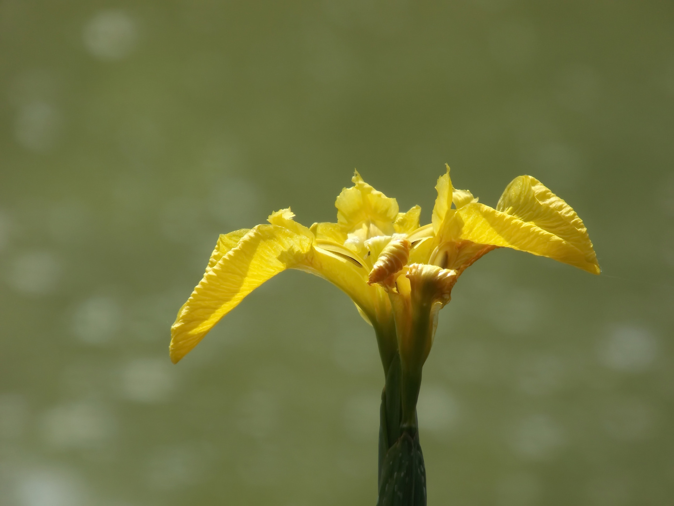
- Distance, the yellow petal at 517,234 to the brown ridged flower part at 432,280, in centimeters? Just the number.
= 2.0
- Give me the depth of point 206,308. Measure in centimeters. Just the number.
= 17.6
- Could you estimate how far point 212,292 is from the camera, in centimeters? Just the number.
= 17.6
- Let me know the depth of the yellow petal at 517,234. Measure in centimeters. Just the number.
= 17.2
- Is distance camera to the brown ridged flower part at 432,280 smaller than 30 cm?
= Yes
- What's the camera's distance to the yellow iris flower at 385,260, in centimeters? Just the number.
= 17.0
